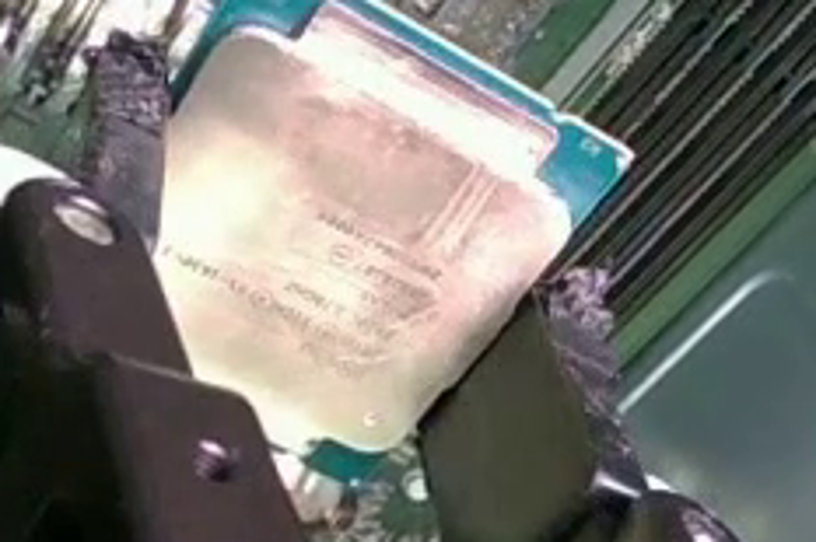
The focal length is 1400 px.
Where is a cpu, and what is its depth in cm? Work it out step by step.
Position in the image: (362, 229)
Endpoints: (166, 120), (501, 324)
Size in the image = √((501 − 166)² + (324 − 120)²) = 392 px
Actual size ≈ 4.2 cm
Depth = focal length × actual size / size in the image = 1400 × 4.2 / 392 = 15.0 cm
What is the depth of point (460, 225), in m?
0.14
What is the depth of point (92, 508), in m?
0.08
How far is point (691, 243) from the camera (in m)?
0.28
